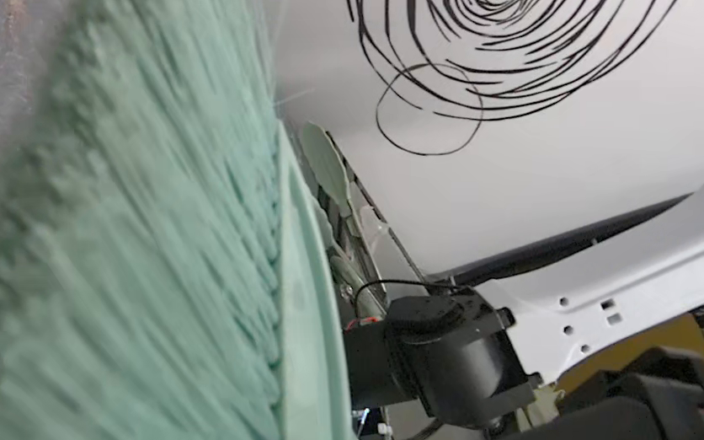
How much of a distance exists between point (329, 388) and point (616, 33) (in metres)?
0.64

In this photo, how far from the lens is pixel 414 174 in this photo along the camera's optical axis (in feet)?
2.51

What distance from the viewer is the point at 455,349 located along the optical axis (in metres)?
0.42

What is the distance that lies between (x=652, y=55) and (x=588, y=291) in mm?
340

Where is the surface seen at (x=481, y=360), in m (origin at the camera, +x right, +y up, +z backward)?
(0.080, -0.088, -0.426)

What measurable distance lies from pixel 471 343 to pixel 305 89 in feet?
1.23

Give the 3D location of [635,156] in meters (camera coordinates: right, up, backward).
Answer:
(0.305, 0.071, -0.744)

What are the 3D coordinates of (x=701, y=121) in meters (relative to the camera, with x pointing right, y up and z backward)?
(0.355, 0.101, -0.715)

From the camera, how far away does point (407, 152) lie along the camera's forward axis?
0.75 metres

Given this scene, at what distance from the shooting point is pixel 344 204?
656mm

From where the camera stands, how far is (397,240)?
2.712 feet

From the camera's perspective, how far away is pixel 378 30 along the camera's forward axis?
0.65 metres

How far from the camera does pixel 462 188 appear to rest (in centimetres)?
77.7

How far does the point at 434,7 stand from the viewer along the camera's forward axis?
63.5cm

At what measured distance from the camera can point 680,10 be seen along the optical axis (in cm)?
64.2

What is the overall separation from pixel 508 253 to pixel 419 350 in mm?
436
